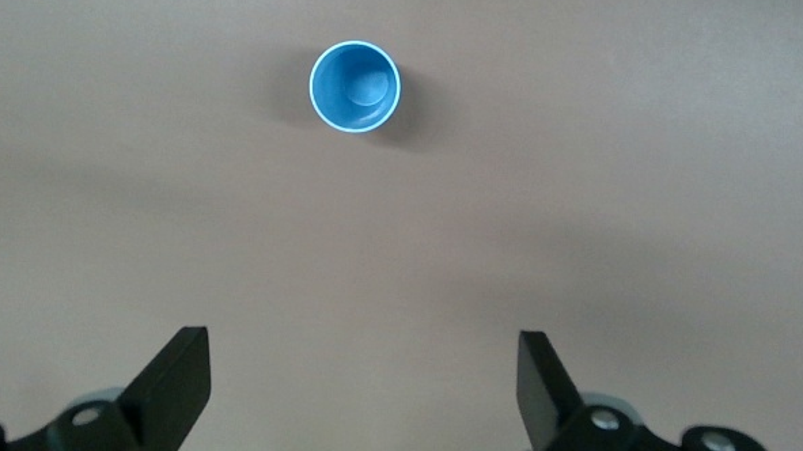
Distance from the claw tips to the light-blue cup is estimated at 0.417 m.
